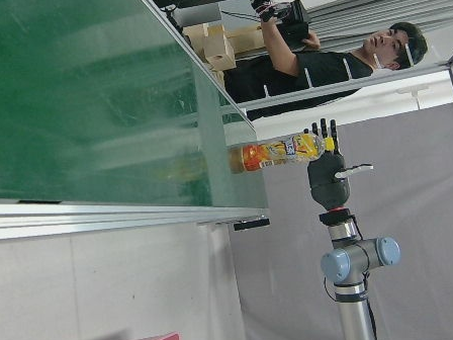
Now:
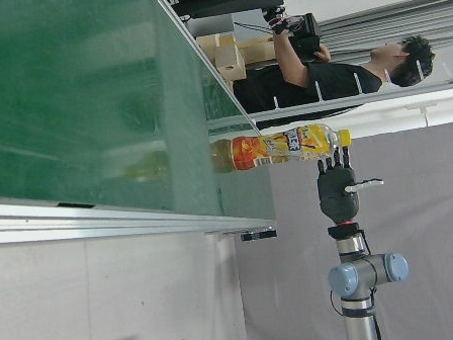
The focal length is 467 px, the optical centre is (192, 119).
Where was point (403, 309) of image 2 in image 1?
[398, 292]
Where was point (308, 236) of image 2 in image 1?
[302, 223]
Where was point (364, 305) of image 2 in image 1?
[357, 289]
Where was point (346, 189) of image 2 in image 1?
[336, 176]
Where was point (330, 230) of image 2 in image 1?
[321, 216]
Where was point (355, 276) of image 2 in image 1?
[347, 262]
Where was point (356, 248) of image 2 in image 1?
[348, 234]
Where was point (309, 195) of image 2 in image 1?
[302, 183]
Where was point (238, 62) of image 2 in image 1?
[227, 51]
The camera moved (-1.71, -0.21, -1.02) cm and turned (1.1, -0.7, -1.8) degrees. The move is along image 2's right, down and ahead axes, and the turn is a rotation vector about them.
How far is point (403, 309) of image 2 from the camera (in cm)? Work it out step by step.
In image 1: (398, 292)
Lens distortion: small
Without the rotation = (398, 292) rotated by (-1.1, 0.7, 1.8) degrees = (401, 310)
Shift in x = 401 - 403 = -2 px, too small to triangulate
Depth by eye ~ 155.7 cm
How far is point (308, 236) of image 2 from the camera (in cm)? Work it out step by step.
In image 1: (302, 223)
Lens distortion: small
Without the rotation = (302, 223) rotated by (-1.1, 0.7, 1.8) degrees = (305, 236)
Shift in x = 305 - 308 = -3 px, too small to triangulate
Depth by eye ~ 168.3 cm
